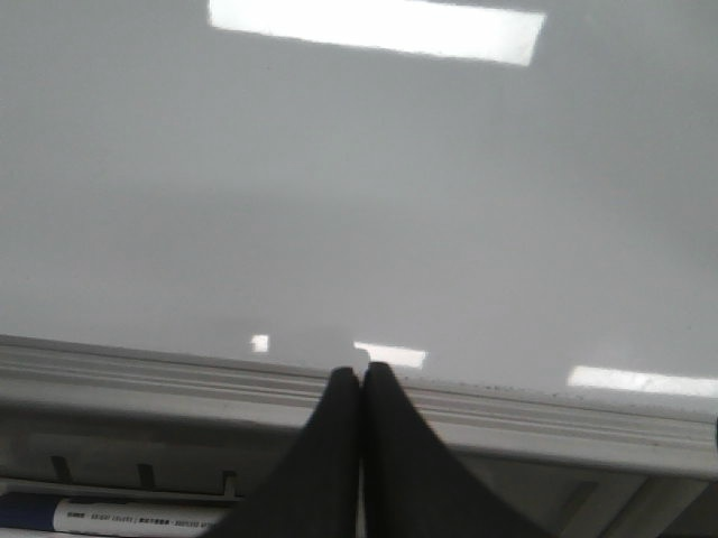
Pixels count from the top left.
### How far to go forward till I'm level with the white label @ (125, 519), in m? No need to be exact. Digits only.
0.11

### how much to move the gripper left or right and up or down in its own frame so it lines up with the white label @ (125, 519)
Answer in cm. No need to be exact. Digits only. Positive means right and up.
-11, -14

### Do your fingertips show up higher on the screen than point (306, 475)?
yes

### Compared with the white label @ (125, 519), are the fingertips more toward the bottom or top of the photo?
top

